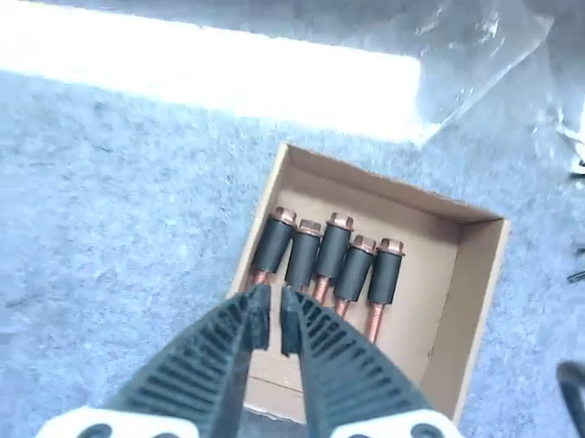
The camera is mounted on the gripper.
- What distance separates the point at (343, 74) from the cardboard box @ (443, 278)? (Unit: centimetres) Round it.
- 17 cm
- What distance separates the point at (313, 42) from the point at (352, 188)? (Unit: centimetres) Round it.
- 11 cm
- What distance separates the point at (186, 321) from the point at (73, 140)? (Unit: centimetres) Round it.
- 15 cm
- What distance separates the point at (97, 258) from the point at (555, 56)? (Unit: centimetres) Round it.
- 37 cm
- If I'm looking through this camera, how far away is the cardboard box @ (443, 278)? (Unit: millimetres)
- 299 mm
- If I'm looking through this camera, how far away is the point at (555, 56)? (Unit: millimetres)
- 315 mm
